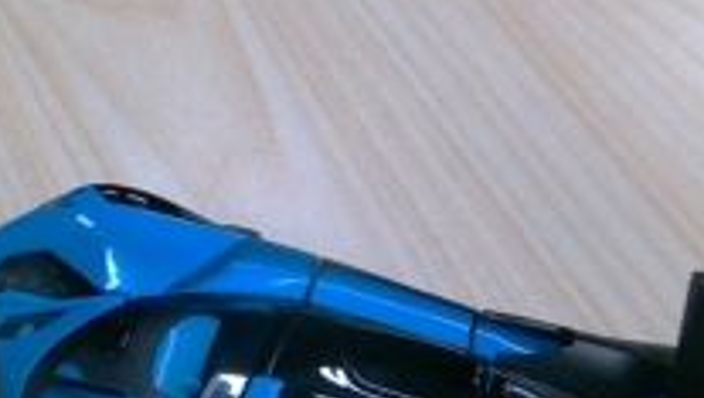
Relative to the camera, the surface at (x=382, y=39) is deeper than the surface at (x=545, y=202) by 0.9 inches.
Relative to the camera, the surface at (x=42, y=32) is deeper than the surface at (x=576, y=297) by 1.0 inches.
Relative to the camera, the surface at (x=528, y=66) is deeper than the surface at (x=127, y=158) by 1.0 inches.
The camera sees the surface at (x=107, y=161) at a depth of 5.8 inches.
